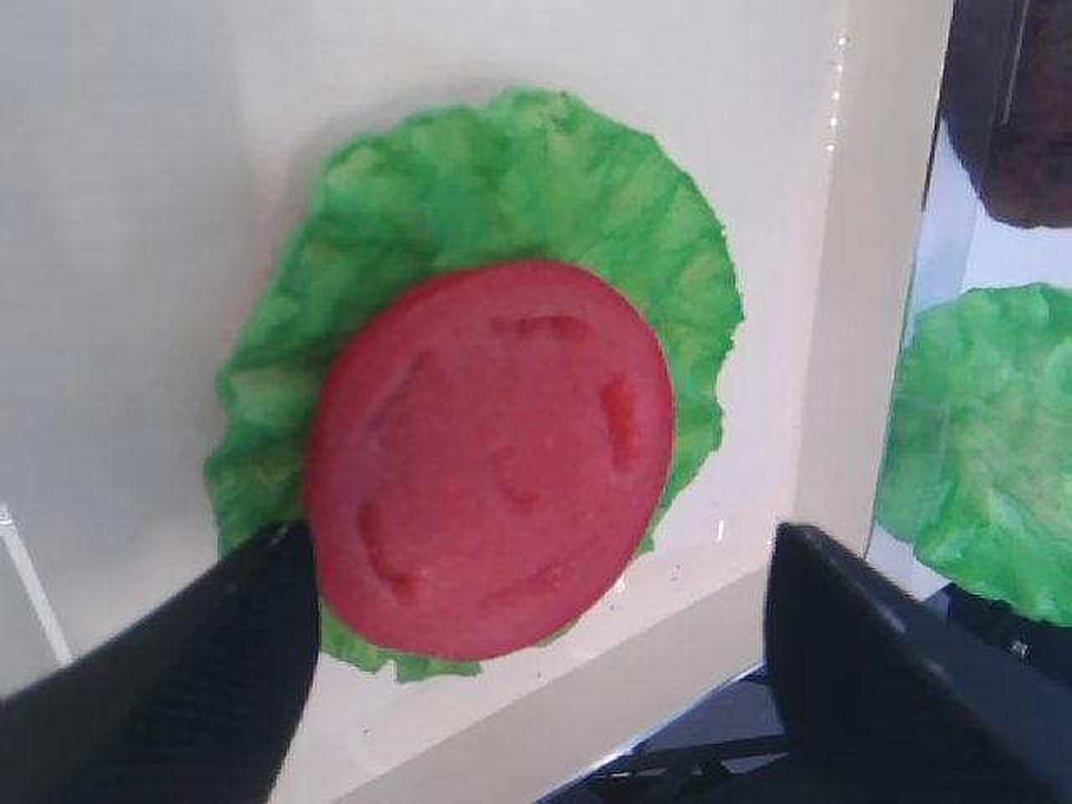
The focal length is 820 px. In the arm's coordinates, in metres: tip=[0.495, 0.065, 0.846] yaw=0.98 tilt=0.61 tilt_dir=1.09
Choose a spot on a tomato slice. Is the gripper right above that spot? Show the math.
Tomato slice: at (491, 454)
Going straight down, the gripper lands at: (434, 473)
Error right in the image ≈ 0.012 m
Error up in the image ≈ 0.000 m
Image right, in the arm's axes = (cos(yaw), sin(yaw)) = (cos(0.98), sin(0.98)) = (0.557, 0.830)
Image up, in the arm's axes = (-sin(yaw), cos(yaw)) = (-0.830, 0.557)
Move = error right · image right + error up · image up = 0.012 · (0.557, 0.830) + 0.000 · (-0.830, 0.557) = (0.007, 0.010) m
Target = tip + move = (0.495, 0.065) + (0.007, 0.010) = (0.502, 0.075) m
Distance to move = √(0.007² + 0.010²) = 0.012 m
Lined up (within 0.02 m)? 0.012 < 0.02, so yes
